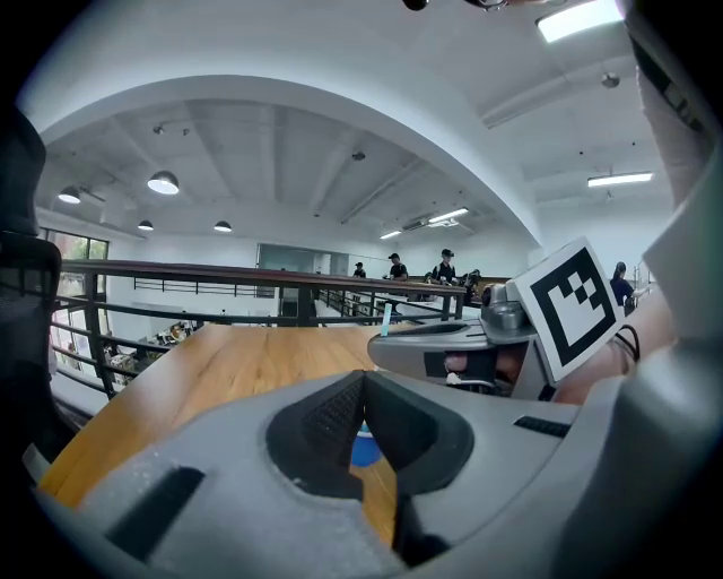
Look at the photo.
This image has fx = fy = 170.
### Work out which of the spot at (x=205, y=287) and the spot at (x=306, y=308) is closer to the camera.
The spot at (x=306, y=308).

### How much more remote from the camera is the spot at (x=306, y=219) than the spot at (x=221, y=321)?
5.42 meters.

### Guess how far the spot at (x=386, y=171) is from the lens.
3.46 meters.

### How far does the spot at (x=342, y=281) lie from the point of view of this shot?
0.92 meters.

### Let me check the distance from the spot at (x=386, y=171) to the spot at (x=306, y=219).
3.76 meters.

